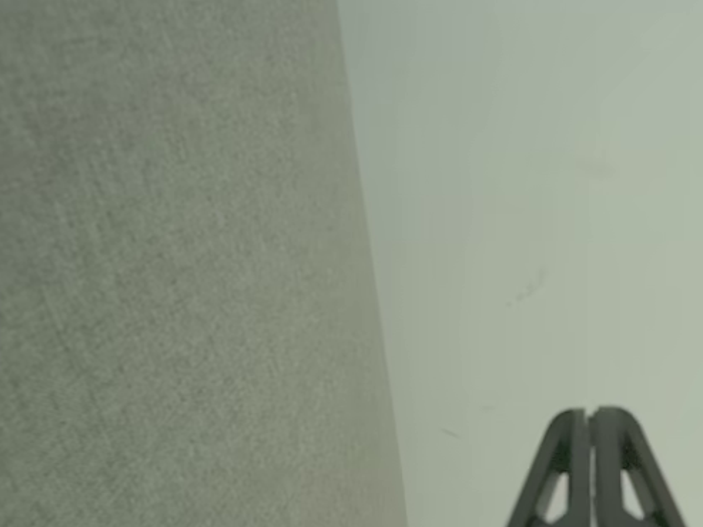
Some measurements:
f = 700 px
How far from the camera would you say pixel (34, 271) is? I'd say 16.2 cm.
In this picture, how far from the camera is pixel (29, 53)? Maybe 16.0 cm.
If you stretched a string from pixel (243, 432) straight to pixel (104, 89), how long would it be? 10.7 cm
What depth would a depth sensor at the camera report for pixel (104, 89)? It's 17.9 cm away.
How far is pixel (137, 396) to pixel (351, 282)? It's about 14.2 cm.
Who is nearer to the camera, pixel (198, 3) or pixel (351, 282)? Pixel (198, 3) is in front.
